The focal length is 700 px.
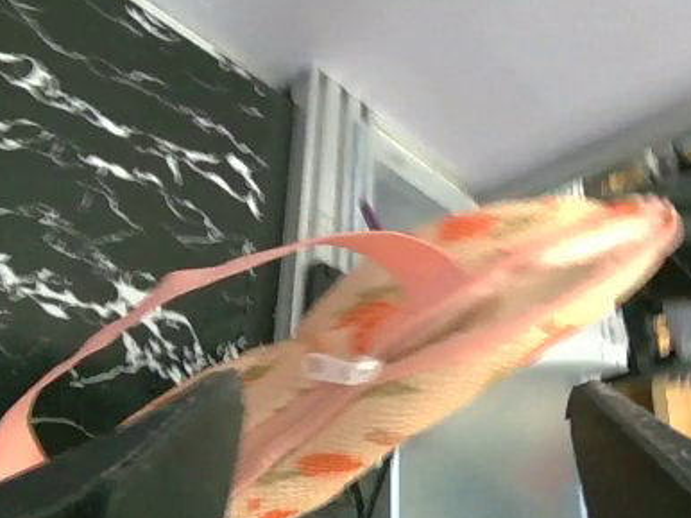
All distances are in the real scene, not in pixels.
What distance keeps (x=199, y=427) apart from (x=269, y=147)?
535 mm

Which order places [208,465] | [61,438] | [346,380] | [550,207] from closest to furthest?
[208,465] → [346,380] → [550,207] → [61,438]

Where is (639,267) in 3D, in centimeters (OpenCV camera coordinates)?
(9.4, 0.3, 21.6)

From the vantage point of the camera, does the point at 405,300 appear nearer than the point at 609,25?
Yes

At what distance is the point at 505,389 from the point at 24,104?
1.791 ft

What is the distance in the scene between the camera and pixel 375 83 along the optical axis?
2.409 ft

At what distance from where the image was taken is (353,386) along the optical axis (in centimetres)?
21.0

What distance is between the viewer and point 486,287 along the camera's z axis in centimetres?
20.2

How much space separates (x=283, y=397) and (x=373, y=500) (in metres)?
0.375

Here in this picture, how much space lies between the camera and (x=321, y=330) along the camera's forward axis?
24.0 centimetres

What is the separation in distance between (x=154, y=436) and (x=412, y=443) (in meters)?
0.552

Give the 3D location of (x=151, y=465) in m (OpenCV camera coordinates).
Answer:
(-0.027, 0.029, 0.100)

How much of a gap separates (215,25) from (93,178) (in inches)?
8.54

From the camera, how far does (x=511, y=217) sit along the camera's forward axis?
23.6cm

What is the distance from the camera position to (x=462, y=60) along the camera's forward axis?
27.55 inches

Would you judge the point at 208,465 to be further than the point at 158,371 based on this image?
No

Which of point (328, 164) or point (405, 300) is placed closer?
point (405, 300)

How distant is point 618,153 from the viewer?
772 millimetres

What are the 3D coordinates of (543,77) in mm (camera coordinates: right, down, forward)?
(204, -186, 713)

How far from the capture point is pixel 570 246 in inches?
8.07

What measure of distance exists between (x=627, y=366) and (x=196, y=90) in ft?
1.450

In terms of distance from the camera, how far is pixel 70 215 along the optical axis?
1.550ft

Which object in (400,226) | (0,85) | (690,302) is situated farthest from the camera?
(400,226)
